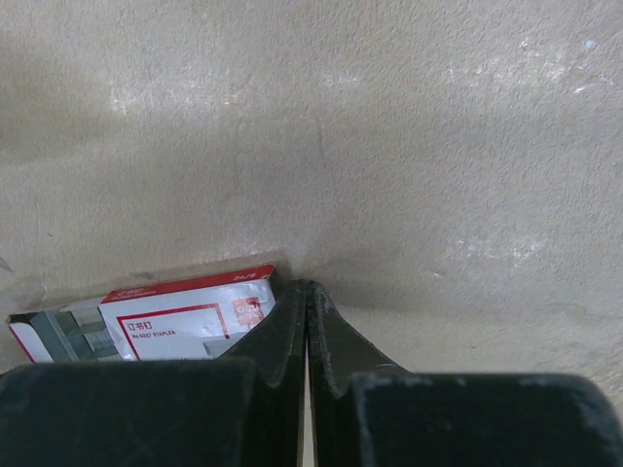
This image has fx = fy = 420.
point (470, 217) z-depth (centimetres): 13.3
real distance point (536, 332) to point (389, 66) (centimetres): 10.1
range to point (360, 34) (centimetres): 11.9
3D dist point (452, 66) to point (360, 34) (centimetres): 2.7
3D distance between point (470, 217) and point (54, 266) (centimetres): 15.6
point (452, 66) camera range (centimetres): 11.8
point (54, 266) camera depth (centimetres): 16.5
